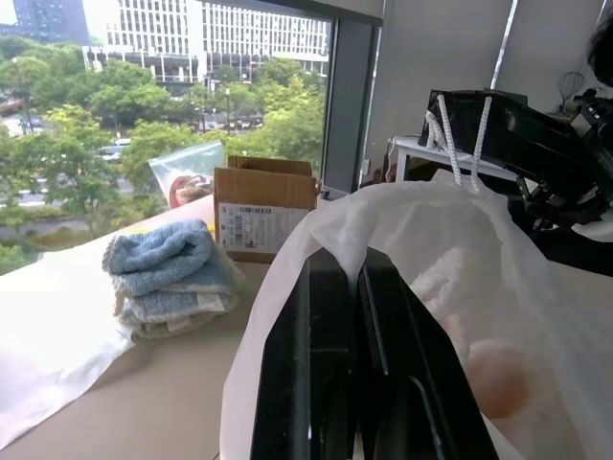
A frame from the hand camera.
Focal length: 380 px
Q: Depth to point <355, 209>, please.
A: 97 millimeters.
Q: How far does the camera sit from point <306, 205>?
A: 512 millimeters.
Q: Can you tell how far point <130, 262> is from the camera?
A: 341 millimeters.
